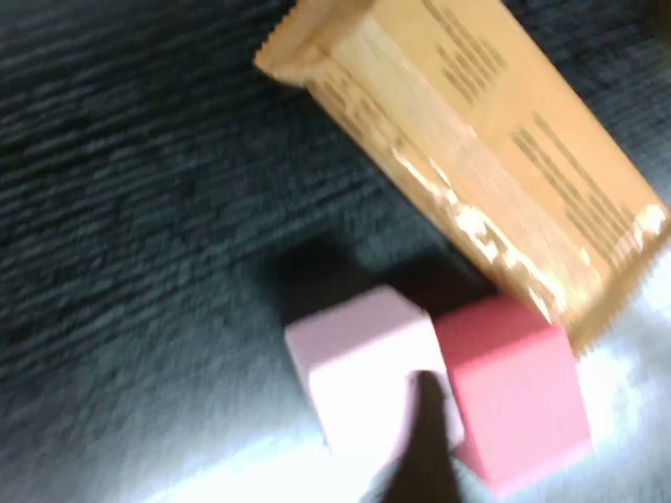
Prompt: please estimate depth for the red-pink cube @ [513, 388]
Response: 7.1 inches.

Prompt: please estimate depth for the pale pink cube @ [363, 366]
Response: 6.5 inches.

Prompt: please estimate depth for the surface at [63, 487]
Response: 7.6 inches.

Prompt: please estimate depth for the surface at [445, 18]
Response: 7.2 inches.

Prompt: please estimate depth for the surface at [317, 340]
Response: 6.9 inches.

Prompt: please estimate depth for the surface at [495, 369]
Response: 7.0 inches.

